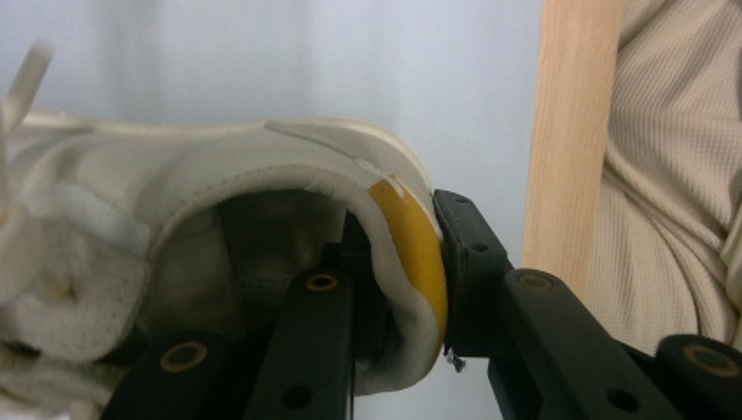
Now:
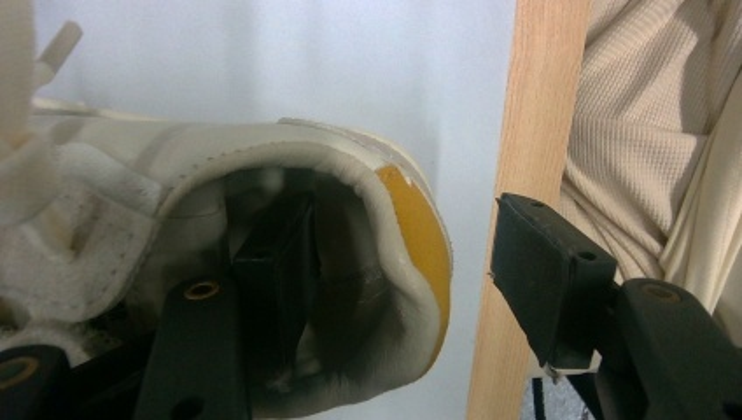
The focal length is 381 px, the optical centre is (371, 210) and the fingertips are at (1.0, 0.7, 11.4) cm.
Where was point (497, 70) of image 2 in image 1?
[529, 51]
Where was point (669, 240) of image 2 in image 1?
[730, 234]
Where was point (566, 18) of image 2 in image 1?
[600, 0]
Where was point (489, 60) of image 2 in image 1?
[518, 41]
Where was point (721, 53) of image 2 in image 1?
out of view
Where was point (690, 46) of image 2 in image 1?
out of view
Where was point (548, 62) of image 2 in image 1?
[583, 44]
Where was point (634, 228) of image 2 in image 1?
[689, 221]
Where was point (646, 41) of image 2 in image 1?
[697, 27]
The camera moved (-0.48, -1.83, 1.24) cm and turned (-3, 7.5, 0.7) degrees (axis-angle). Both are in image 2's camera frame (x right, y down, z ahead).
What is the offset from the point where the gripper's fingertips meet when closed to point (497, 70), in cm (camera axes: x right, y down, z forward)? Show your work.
Same point in image 1: (529, 51)
Lens distortion: small
Corrected for the turn = (529, 51) rotated by (3, -7.5, -0.7) degrees = (474, 33)
Parallax in y = 33 - 70 = -37 px
Pixels from centre = 33 - 210 = -177 px
Depth = (focal length * move down - pixels from centre * move ahead) / parallax = (381 * (-1.83) - (-177) * 1.24) / (-37) = (-697.23 - (-219.48)) / (-37) = -477.75 / (-37) = 12.9 cm
Right of the camera = (x - centre x) * depth / focal length = (497 - 371) * 12.9 / 381 = 4.3 cm
Down from the camera = (y - centre y) * depth / focal length = (70 - 210) * 12.9 / 381 = -4.7 cm
Offset = (right, down, depth) - fingertips = (4.3, -4.7, 12.9) - (1.0, 0.7, 11.4) = (3.3, -5.4, 1.5) cm
Between the fingers? no
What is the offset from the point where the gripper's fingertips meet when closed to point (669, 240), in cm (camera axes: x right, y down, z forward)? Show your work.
Same point in image 1: (730, 234)
Lens distortion: small
Corrected for the turn = (730, 234) rotated by (3, -7.5, -0.7) degrees = (645, 209)
Parallax in y = 209 - 240 = -31 px
Pixels from centre = 209 - 210 = -1 px
Depth = (focal length * move down - pixels from centre * move ahead) / parallax = (381 * (-1.83) - (-1) * 1.24) / (-31) = (-697.23 - (-1.24)) / (-31) = -695.99 / (-31) = 22.5 cm
Right of the camera: about 17.8 cm
Down from the camera: about 1.8 cm
Offset = (right, down, depth) - fingertips = (17.8, 1.8, 22.5) - (1.0, 0.7, 11.4) = (16.8, 1.1, 11.1) cm
Between the fingers? no
